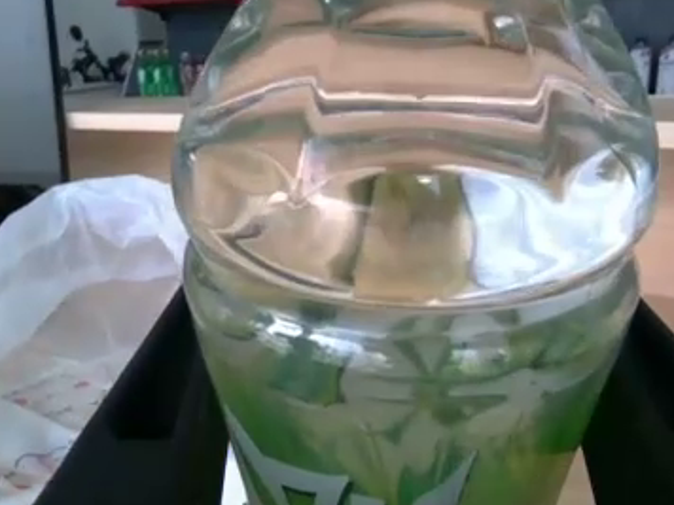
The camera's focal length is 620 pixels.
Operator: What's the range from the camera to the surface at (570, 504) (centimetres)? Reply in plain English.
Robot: The depth at the surface at (570, 504) is 33.6 centimeters.
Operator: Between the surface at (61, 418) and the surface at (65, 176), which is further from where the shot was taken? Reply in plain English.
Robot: Of the surface at (65, 176) and the surface at (61, 418), the one farther from the camera is the surface at (65, 176).
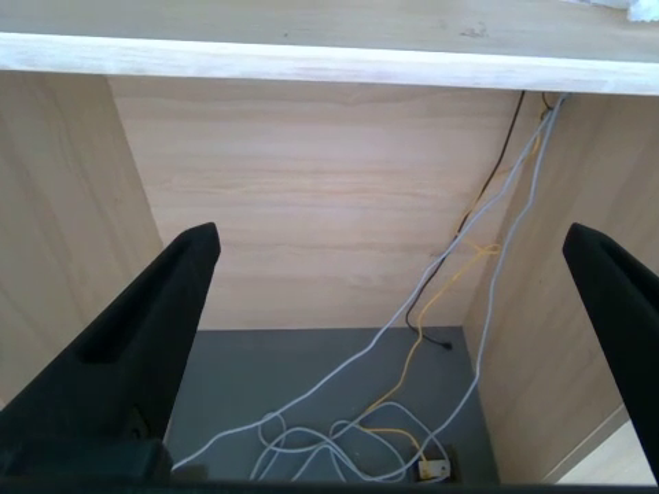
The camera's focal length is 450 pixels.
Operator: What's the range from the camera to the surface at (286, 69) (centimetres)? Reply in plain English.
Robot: The depth at the surface at (286, 69) is 25.6 centimeters.
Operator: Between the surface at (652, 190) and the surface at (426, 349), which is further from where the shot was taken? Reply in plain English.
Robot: Of the surface at (426, 349) and the surface at (652, 190), the one farther from the camera is the surface at (426, 349).
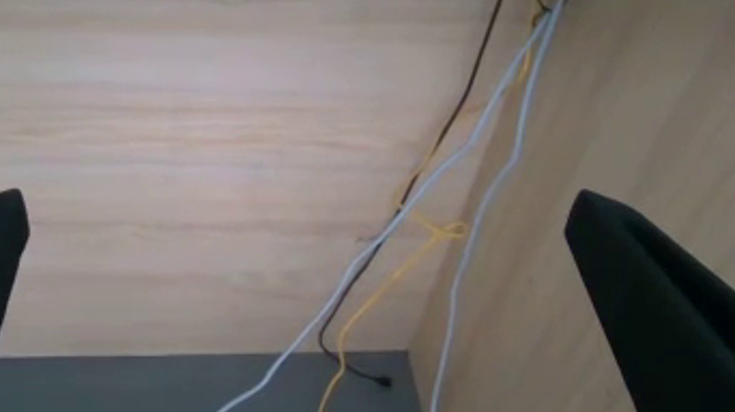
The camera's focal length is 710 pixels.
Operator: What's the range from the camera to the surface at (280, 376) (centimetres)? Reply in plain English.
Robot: The depth at the surface at (280, 376) is 114.8 centimeters.
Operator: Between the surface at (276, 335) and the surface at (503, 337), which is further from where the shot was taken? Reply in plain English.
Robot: Of the surface at (503, 337) and the surface at (276, 335), the one farther from the camera is the surface at (276, 335).
